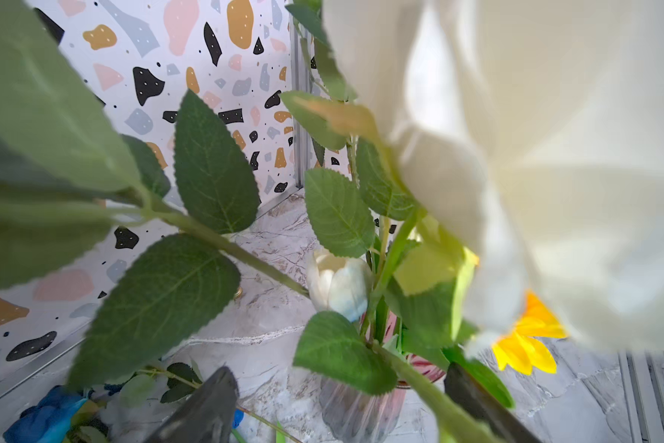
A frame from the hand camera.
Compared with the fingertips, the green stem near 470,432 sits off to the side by 3.4cm right.
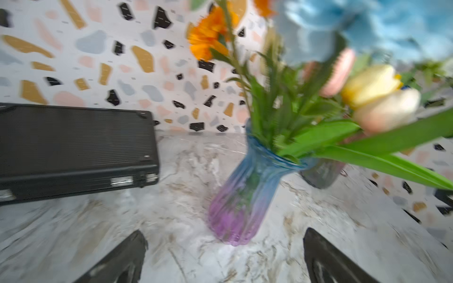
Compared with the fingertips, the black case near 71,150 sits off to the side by 28.3cm left.
